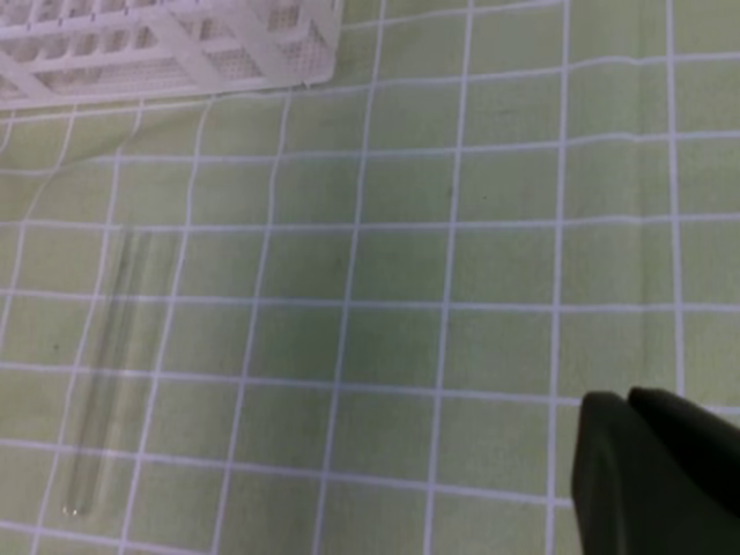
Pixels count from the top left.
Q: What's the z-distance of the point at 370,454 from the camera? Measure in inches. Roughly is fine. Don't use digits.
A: Twelve inches.
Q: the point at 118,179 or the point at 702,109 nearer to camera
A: The point at 702,109.
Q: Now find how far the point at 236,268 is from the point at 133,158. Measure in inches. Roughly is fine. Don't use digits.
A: Four inches.
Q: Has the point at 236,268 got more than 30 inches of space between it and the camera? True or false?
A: False.
